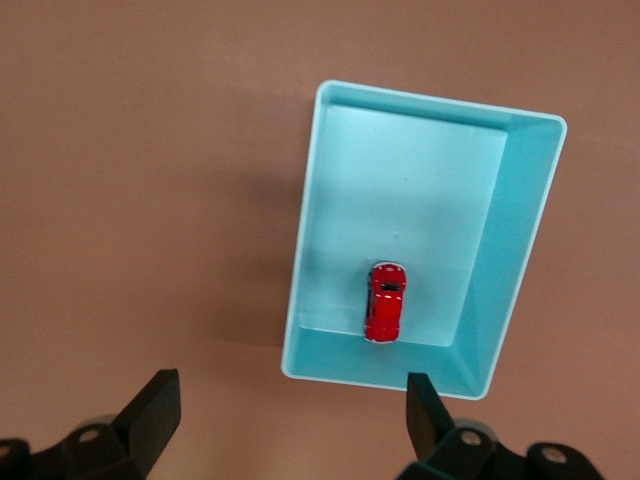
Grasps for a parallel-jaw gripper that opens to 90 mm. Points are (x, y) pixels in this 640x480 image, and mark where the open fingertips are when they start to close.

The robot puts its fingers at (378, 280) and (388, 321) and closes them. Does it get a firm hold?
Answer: No

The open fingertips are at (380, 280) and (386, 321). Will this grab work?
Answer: No

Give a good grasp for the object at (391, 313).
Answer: [[360, 299], [406, 302]]

